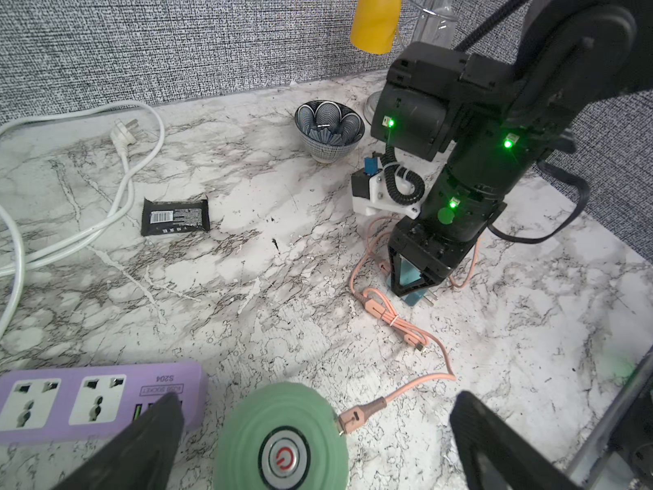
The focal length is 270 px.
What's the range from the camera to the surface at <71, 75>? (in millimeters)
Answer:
It's about 408 millimeters away.
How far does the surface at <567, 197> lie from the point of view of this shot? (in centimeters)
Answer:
About 53.6 centimeters from the camera.
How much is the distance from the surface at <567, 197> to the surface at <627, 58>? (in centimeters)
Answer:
The distance is about 48.8 centimeters.
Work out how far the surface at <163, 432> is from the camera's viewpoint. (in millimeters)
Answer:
Depth: 80 millimeters.
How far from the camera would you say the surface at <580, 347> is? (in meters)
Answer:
I'd say 0.359 meters.
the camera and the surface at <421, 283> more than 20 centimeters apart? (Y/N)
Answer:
Y
